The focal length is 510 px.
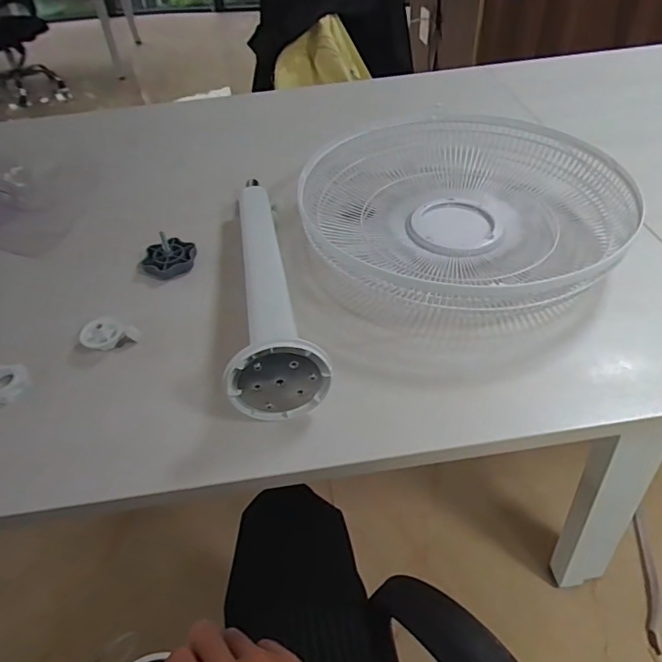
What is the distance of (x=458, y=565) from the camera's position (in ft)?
3.973

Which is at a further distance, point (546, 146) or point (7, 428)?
point (546, 146)

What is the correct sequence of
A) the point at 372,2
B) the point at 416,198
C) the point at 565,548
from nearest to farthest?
the point at 416,198 < the point at 565,548 < the point at 372,2

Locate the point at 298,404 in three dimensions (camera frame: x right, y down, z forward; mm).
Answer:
(-34, 77, 528)

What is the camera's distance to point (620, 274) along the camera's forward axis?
67.2 cm

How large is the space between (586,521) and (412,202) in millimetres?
673

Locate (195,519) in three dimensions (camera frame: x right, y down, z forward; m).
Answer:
(-0.320, 0.444, 1.198)

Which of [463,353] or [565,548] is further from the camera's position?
[565,548]

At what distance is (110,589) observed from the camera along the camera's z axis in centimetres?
120.6

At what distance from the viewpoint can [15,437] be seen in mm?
609

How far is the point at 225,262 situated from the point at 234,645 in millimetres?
528

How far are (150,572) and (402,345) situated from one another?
987mm

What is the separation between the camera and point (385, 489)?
4.286 ft

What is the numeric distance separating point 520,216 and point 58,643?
4.441ft

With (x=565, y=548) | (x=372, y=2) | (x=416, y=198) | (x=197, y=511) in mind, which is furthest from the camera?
(x=372, y=2)

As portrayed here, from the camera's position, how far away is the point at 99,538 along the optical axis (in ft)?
3.750

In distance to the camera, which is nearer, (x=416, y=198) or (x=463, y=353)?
(x=463, y=353)

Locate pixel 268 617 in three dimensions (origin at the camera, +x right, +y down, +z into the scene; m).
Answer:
(-0.084, 0.384, 0.679)

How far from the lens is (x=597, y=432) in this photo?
20.37 inches

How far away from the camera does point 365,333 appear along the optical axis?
615mm

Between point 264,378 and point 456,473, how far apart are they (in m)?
0.928

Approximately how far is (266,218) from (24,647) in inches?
45.13

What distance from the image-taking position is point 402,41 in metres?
1.572
